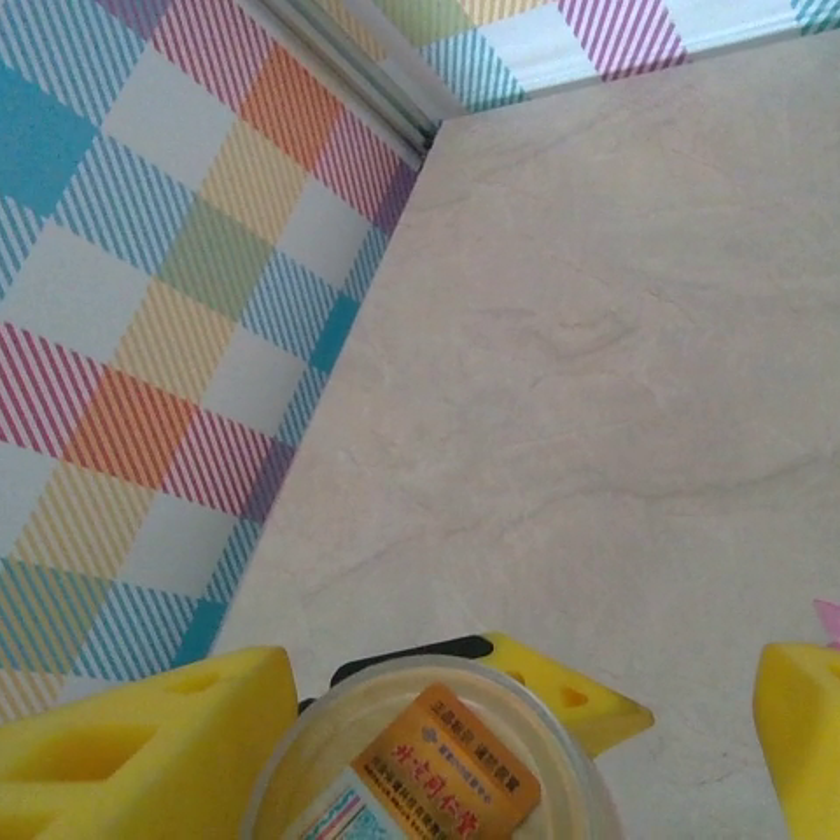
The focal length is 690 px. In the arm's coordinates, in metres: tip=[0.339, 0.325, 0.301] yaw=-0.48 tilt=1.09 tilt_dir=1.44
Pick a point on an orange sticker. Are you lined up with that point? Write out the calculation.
Orange sticker: at (448, 783)
Spot straight below the gripper: (527, 681)
Error right in the picture ≈ -0.006 m
Error up in the picture ≈ -0.012 m
Picture right, in the arm's axes = (cos(yaw), sin(yaw)) = (cos(-0.48), sin(-0.48)) = (0.887, -0.462)
Picture up, in the arm's axes = (-sin(yaw), cos(yaw)) = (0.462, 0.887)
Move = error right × picture right + error up × picture up = -0.006 × (0.887, -0.462) + (-0.012) × (0.462, 0.887) = (-0.011, -0.008) m
New position = tip + move = (0.339, 0.325) + (-0.011, -0.008) = (0.328, 0.317) m
Distance to move = √((-0.011)² + (-0.008)²) = 0.014 m
Lined up (within 0.02 m)? 0.014 < 0.02, so yes
